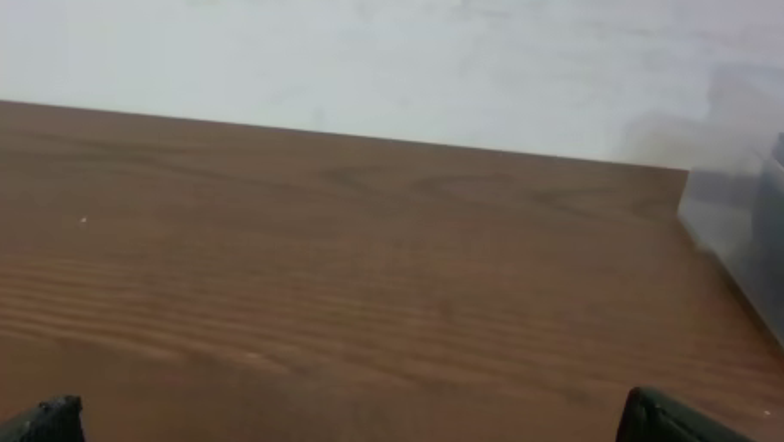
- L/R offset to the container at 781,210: 31.3 cm right
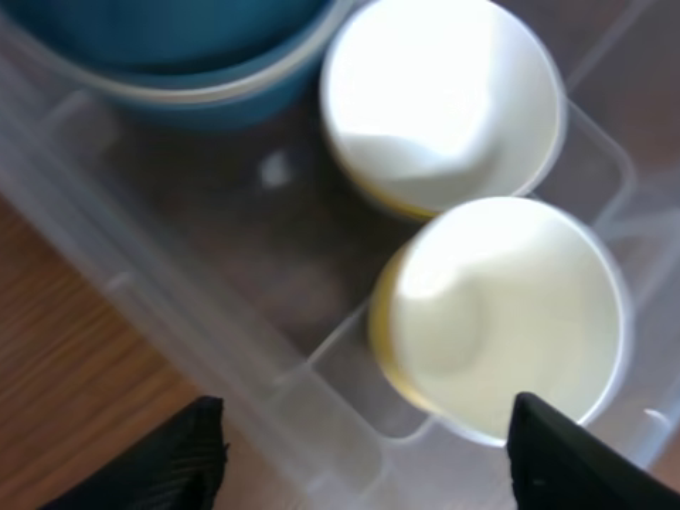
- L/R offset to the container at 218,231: 8.0 cm left
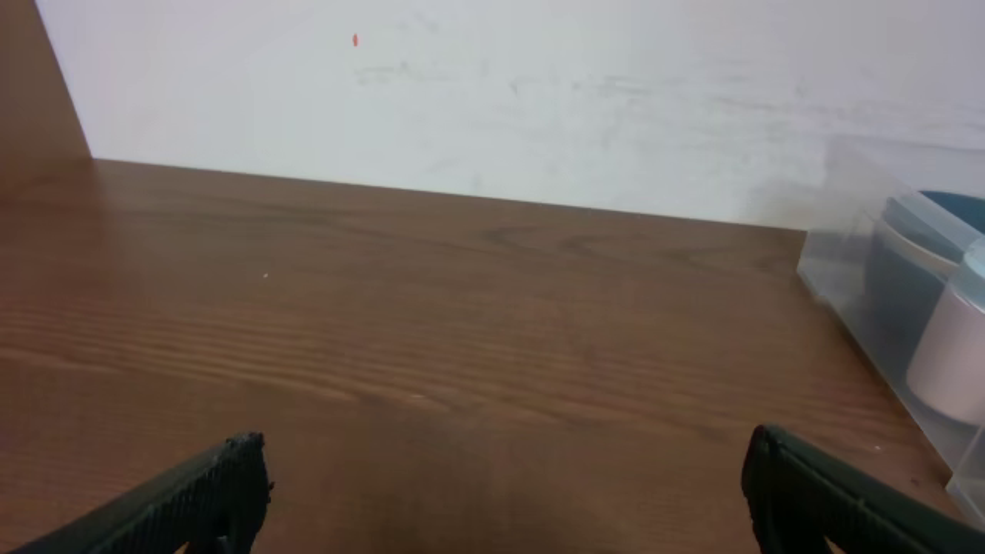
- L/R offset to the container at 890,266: 31.3 cm right
